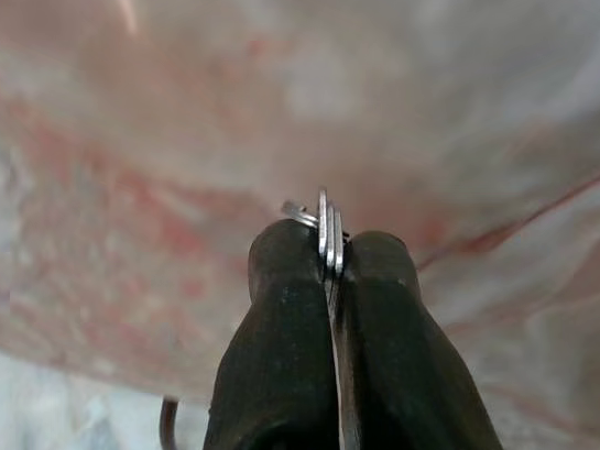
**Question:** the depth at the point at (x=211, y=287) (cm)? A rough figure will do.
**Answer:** 25 centimeters

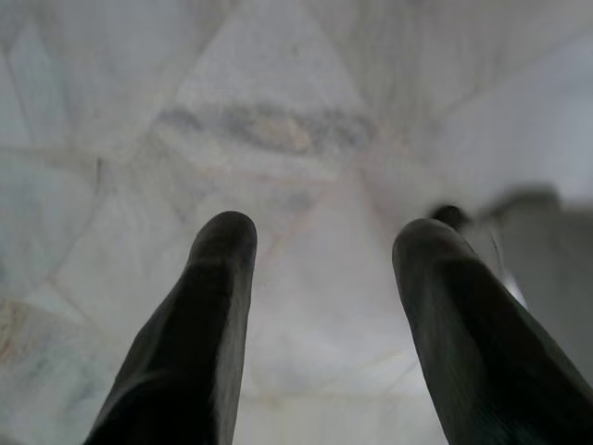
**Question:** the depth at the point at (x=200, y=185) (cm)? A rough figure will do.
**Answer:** 68 centimeters

